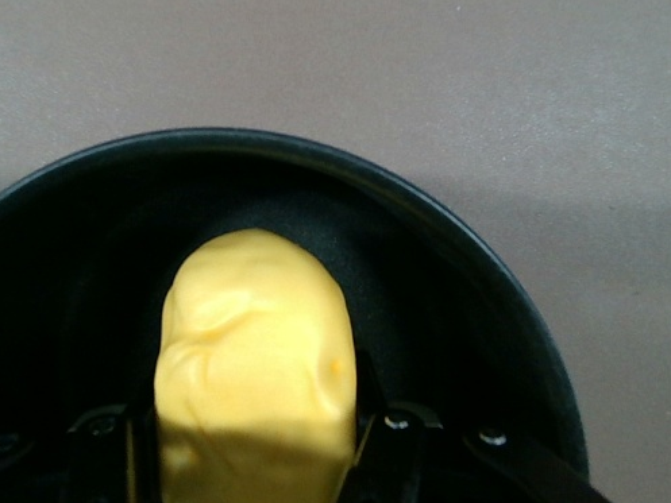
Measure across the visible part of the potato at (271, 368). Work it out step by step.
Physical span ~ 4.6 cm
Edge pixels: (155, 368), (355, 368)
Apparent span = 355 - 155 = 200 px
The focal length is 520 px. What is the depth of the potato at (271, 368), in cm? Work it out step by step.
Depth = focal length * physical span / apparent span = 520 * 4.6 / 200 = 12.0 cm
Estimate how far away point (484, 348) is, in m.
0.148
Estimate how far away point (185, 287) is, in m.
0.125
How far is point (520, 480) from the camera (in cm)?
9.3
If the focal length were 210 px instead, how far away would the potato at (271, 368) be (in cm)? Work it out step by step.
Depth = focal length * physical span / apparent span = 210 * 4.6 / 200 = 4.8 cm
